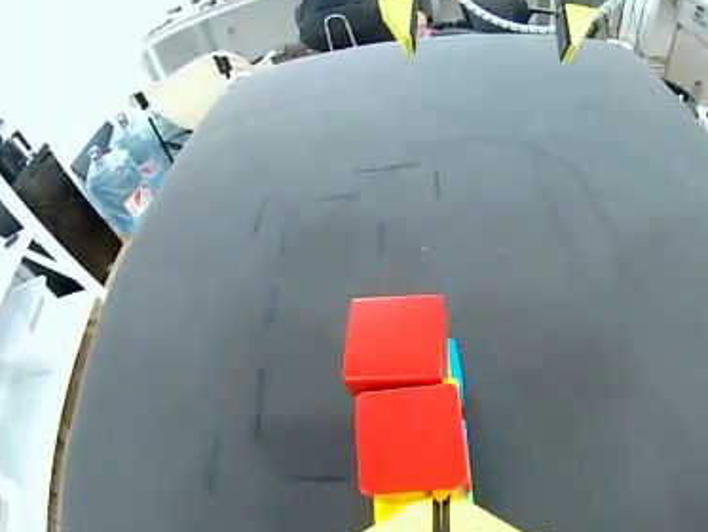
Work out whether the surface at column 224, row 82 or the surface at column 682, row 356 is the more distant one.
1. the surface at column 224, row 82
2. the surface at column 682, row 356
1

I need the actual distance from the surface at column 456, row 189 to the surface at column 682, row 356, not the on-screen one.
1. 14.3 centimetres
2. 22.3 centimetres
2

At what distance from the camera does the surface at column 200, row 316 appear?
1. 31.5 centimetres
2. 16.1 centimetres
1

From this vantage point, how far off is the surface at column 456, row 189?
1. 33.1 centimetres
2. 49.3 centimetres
1

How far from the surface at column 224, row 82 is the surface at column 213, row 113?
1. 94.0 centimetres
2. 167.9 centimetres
1

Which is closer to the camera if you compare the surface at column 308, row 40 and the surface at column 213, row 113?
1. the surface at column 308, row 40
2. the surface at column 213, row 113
2

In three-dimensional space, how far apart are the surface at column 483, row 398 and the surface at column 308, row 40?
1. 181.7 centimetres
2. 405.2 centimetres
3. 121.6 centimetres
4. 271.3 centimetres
1

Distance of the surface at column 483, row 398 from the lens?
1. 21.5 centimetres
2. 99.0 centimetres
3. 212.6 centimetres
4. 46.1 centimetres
1

